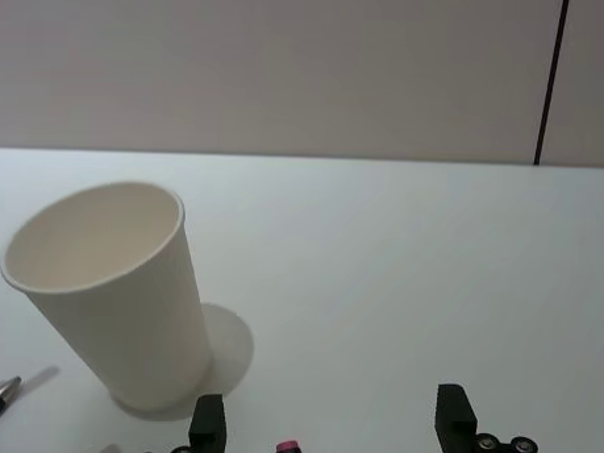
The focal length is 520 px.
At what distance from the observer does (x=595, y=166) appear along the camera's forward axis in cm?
43.4

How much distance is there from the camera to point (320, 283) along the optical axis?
14.53 inches

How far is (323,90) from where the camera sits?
462mm

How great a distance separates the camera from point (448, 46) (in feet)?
1.335

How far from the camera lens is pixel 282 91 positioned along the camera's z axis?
0.474 m

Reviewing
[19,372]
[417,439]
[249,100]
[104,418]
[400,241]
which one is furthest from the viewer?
[249,100]

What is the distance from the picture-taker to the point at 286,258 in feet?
1.296

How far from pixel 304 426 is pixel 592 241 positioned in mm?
246

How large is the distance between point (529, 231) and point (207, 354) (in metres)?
0.251

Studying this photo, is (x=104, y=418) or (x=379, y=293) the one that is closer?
(x=104, y=418)

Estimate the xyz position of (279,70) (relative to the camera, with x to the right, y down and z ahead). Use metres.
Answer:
(-0.019, -0.136, 0.461)

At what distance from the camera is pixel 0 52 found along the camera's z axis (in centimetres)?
52.6

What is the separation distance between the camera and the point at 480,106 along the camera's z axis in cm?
43.0

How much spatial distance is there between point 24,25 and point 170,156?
0.577 feet

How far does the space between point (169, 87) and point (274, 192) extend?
0.149 m

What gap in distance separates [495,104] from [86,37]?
1.224 ft

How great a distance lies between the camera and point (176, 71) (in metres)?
0.492

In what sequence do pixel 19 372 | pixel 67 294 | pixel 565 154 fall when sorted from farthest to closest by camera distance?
1. pixel 565 154
2. pixel 19 372
3. pixel 67 294

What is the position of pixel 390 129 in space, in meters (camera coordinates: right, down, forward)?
(0.079, -0.086, 0.467)

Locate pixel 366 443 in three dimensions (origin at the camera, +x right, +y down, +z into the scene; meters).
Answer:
(0.035, 0.117, 0.273)

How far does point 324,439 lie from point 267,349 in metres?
0.072

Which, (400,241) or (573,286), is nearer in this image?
(573,286)

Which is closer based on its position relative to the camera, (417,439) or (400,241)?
(417,439)
